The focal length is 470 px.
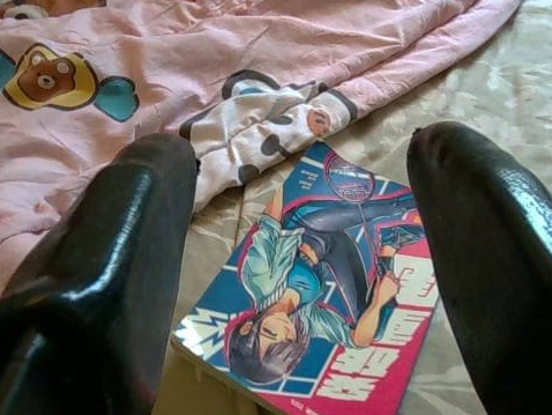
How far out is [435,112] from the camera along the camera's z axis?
0.454 meters

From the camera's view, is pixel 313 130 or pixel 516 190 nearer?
pixel 516 190

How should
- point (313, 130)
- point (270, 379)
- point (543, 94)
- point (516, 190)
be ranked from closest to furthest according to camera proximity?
point (516, 190), point (270, 379), point (313, 130), point (543, 94)

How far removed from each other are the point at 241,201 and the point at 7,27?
0.277 metres

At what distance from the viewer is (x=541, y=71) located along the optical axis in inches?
20.03

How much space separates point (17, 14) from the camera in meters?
0.503

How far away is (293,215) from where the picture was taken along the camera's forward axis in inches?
14.41

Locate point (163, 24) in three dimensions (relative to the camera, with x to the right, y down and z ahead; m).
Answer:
(-0.113, -0.183, 0.459)

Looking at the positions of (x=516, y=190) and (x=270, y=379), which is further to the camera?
(x=270, y=379)

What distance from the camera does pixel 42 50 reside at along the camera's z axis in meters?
0.402

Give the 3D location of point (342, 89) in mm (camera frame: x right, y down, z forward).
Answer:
(64, -115, 442)

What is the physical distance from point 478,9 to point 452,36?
7.5 cm

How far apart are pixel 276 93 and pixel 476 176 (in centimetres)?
37.3

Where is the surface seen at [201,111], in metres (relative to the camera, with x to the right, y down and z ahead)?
(-0.068, -0.086, 0.414)

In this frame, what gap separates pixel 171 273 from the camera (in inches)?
3.21

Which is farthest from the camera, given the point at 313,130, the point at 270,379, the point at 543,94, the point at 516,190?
the point at 543,94

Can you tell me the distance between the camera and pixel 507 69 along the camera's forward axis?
0.508m

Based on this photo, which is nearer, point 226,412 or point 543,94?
point 226,412

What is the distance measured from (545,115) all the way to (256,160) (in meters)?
0.314

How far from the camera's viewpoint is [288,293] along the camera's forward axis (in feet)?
1.079

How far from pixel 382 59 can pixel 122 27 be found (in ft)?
0.870

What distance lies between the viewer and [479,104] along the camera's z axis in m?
0.469

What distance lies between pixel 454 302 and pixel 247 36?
16.67 inches
